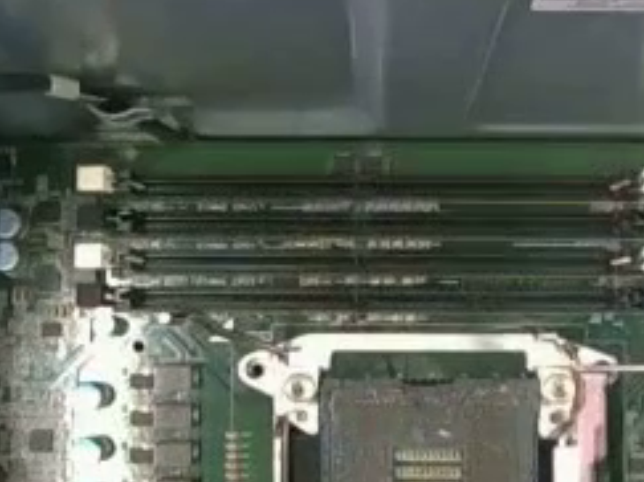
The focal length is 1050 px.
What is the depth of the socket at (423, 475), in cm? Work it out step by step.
True span ≈ 5.7 cm
Edges: (324, 475), (536, 475)
Span in the image = 536 - 324 = 212 px
Depth = focal length × true span / span in the image = 1050 × 5.7 / 212 = 28.2 cm
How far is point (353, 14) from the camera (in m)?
0.188
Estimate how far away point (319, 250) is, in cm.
28.6
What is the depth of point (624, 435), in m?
0.287
